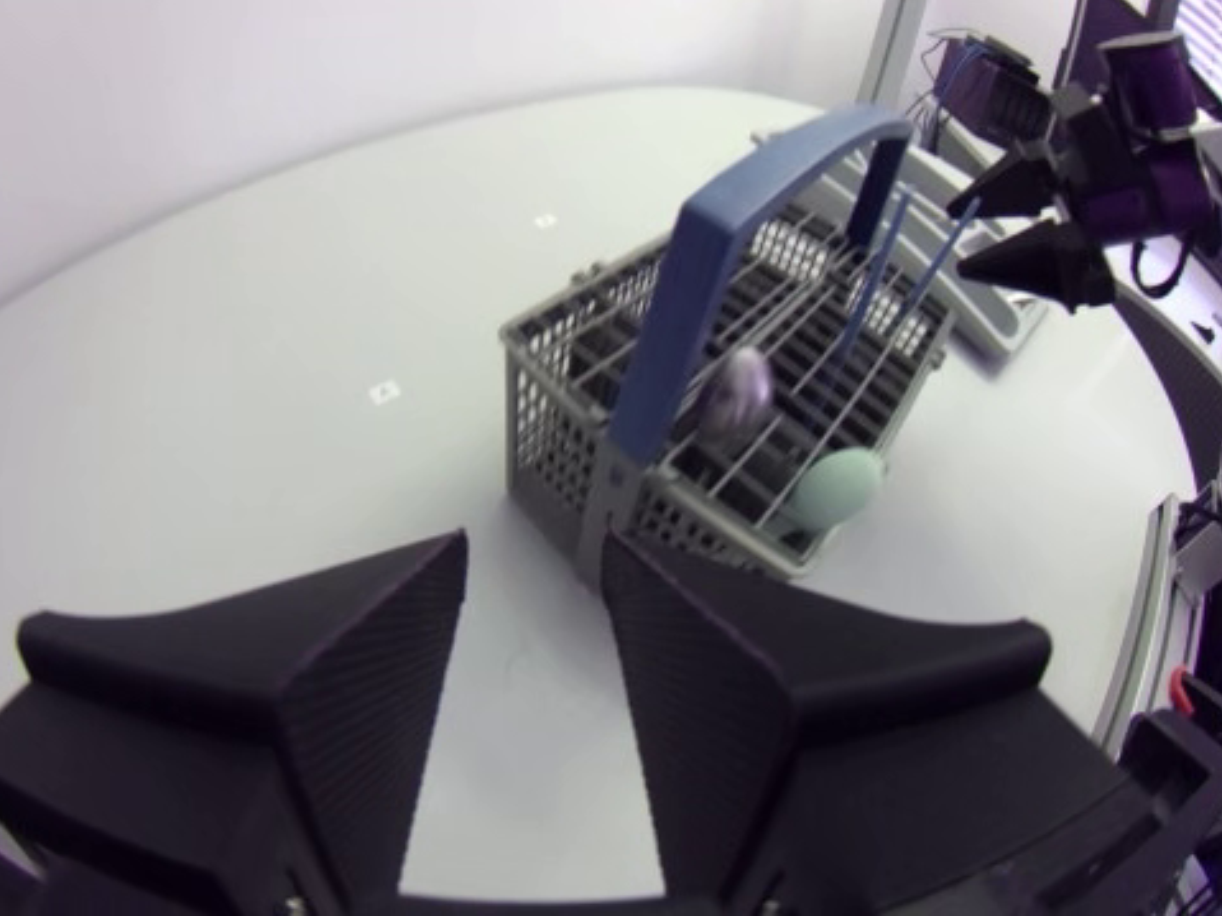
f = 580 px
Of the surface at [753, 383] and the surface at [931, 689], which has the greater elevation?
surface at [931, 689]

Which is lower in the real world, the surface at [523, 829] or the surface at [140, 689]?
surface at [523, 829]

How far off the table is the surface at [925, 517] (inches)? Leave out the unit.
0.0

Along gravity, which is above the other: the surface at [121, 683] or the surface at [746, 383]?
surface at [121, 683]

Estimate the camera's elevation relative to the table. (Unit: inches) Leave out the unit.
10.9

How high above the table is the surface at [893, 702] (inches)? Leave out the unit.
9.2

